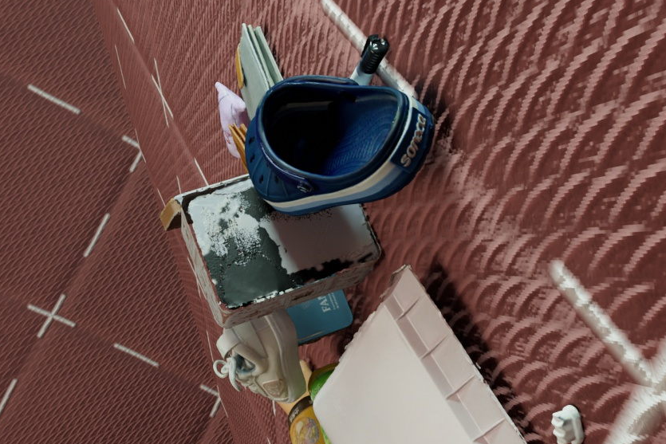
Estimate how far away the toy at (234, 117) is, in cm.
105.9
